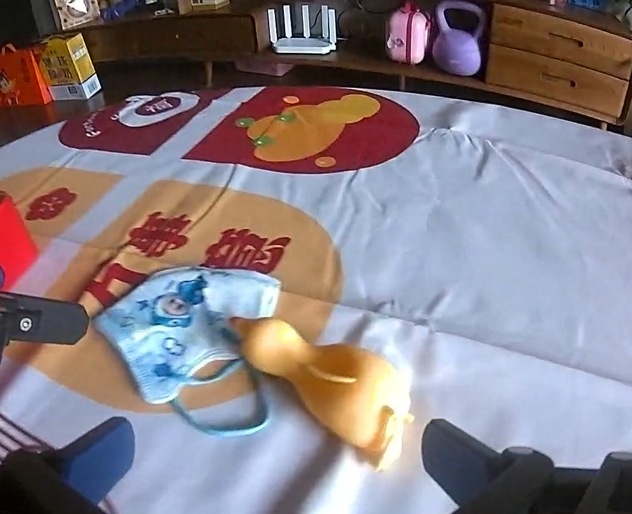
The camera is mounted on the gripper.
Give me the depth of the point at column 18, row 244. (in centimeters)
About 33.1 centimeters.
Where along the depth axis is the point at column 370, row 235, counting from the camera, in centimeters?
About 35.8 centimeters.
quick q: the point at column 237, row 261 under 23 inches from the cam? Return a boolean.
True
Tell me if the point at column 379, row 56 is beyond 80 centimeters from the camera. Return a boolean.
True
